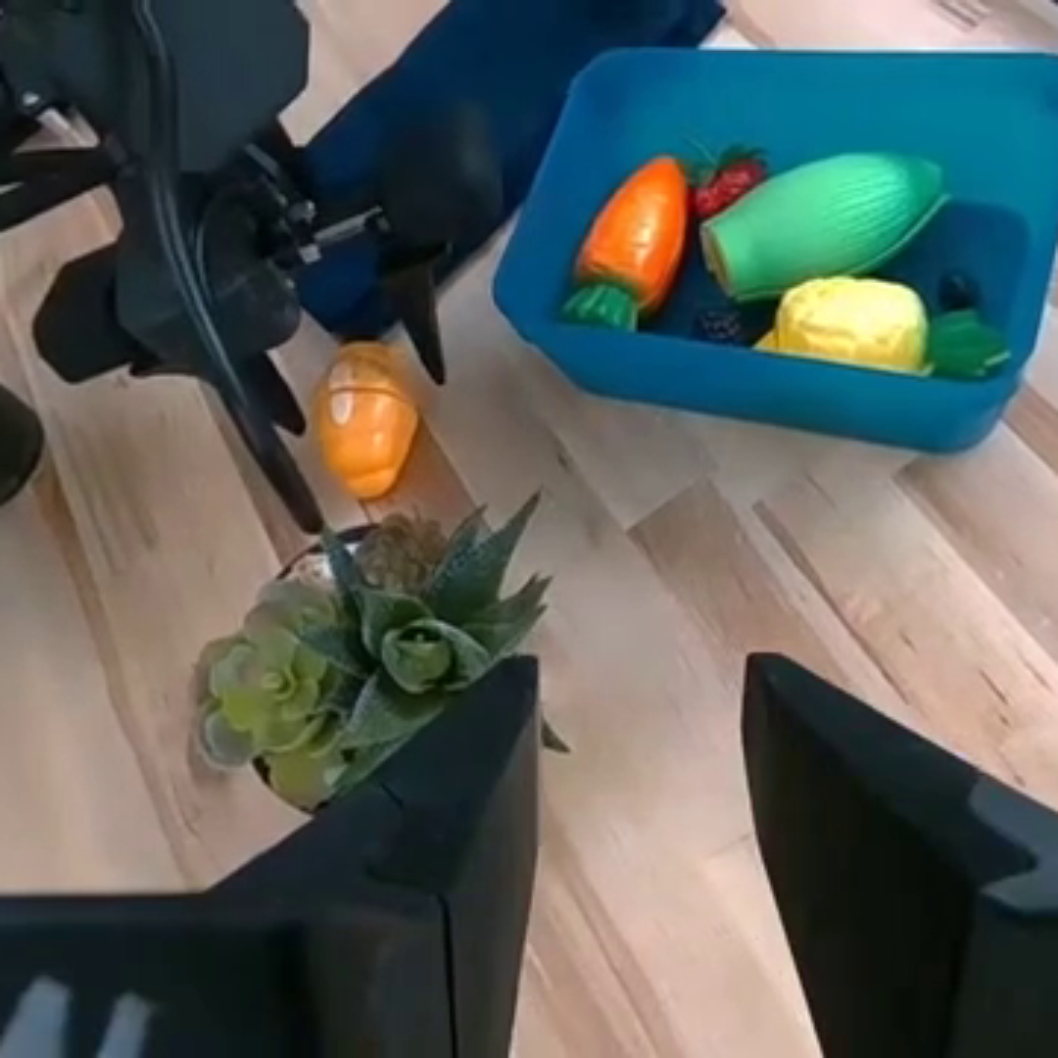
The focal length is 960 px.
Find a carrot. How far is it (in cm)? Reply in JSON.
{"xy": [633, 245], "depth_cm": 38.0}
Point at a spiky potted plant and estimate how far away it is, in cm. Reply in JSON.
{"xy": [383, 621], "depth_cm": 28.6}
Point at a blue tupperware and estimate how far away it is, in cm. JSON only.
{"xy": [985, 113], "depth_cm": 33.6}
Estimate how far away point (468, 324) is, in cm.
43.8
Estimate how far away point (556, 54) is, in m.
0.47
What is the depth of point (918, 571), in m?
0.34
